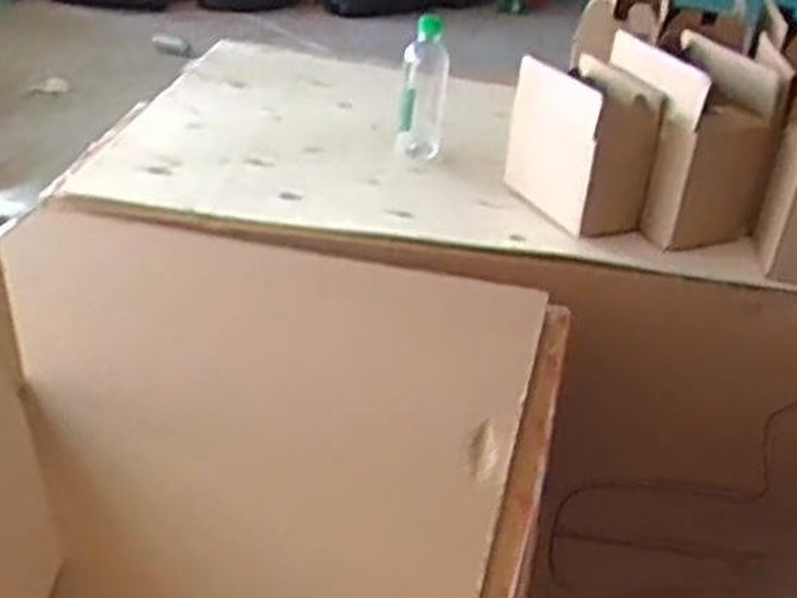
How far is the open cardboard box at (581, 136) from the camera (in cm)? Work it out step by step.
Edges: (589, 56), (589, 237)
Actual size ≈ 25.1 cm
Size in the image = 237 - 56 = 181 px
Focal length ≈ 900 px
Distance = focal length × actual size / size in the image = 900 × 25.1 / 181 = 124.8 cm
